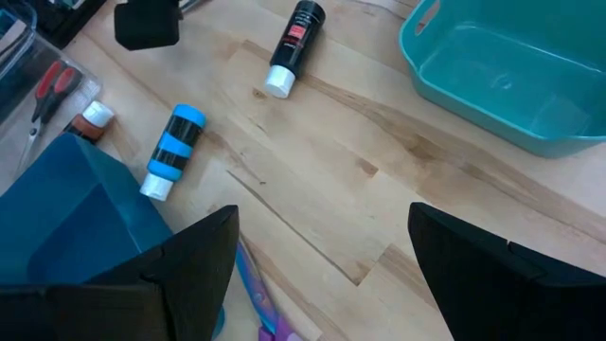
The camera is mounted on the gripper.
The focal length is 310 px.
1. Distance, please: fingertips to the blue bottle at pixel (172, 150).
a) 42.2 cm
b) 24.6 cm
b)
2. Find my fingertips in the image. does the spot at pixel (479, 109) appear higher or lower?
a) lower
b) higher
b)
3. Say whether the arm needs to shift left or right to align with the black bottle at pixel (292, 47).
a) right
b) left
b)
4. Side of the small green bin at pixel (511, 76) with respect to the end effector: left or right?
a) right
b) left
a)
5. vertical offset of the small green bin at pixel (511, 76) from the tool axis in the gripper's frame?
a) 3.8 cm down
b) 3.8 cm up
b)
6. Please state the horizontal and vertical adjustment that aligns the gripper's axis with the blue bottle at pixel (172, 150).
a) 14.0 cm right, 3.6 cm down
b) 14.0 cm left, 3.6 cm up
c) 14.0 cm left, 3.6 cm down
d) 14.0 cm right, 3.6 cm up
c)
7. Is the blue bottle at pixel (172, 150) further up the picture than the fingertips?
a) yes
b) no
a)
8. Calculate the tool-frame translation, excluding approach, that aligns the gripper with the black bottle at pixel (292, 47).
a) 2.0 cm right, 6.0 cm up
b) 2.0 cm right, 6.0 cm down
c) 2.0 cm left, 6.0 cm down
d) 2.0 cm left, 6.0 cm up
d)
